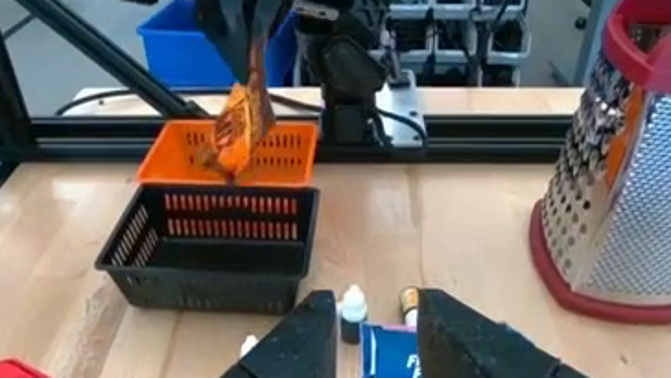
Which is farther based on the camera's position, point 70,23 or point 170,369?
point 70,23

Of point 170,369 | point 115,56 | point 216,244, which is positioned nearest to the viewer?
point 170,369

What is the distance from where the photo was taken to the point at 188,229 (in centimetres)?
52.2

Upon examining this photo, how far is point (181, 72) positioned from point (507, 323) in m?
2.061

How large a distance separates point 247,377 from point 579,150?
437 mm

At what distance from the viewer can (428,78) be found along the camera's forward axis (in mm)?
2378

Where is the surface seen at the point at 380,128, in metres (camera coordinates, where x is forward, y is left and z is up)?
(0.635, -0.047, 0.064)

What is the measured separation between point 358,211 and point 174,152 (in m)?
0.188

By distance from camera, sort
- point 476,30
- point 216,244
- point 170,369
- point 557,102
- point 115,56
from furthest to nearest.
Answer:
point 476,30
point 557,102
point 115,56
point 216,244
point 170,369

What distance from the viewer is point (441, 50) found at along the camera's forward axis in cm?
232.5

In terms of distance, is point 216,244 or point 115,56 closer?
point 216,244

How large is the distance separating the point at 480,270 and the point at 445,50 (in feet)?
6.377

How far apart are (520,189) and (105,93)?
1.724 ft

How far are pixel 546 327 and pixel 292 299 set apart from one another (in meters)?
0.192

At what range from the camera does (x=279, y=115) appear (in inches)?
27.79

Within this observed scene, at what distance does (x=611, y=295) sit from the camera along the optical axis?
446 millimetres

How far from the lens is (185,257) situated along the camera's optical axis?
507mm

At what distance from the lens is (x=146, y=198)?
0.506m

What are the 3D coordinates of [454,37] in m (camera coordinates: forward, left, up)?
(2.326, -0.455, 0.579)

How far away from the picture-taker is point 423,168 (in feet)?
2.071

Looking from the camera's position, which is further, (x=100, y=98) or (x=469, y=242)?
(x=100, y=98)

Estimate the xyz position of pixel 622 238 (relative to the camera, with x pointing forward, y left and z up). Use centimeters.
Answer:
(42.0, -20.0, -3.5)

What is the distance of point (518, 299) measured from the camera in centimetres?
47.1
